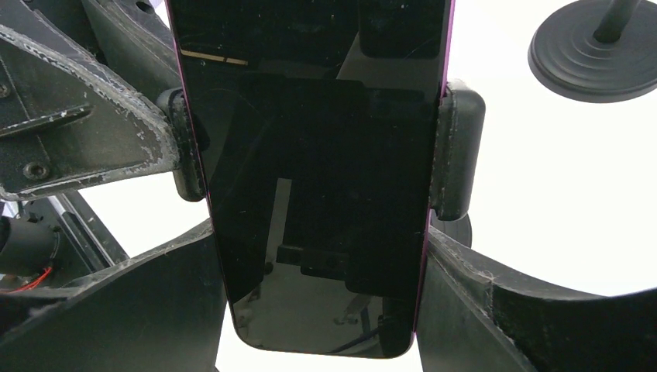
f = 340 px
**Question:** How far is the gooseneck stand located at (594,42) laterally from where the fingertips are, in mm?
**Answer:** right: 243mm

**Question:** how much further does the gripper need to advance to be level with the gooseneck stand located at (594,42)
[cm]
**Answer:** 20.7cm

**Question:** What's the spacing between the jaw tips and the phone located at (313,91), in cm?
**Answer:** 7.4cm

